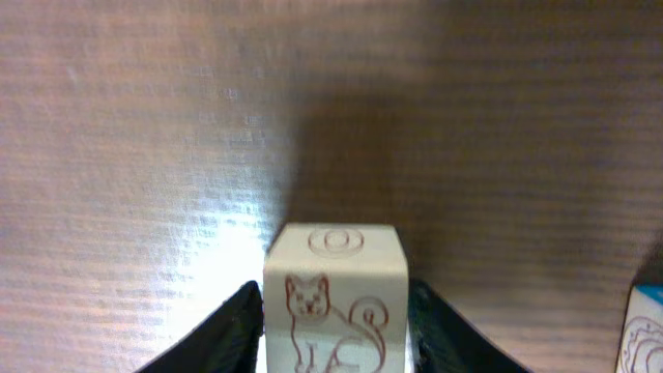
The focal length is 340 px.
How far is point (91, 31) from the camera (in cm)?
9.3
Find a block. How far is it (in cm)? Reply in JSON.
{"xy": [335, 290], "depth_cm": 6.9}
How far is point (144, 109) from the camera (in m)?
0.10
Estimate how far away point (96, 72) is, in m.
0.10
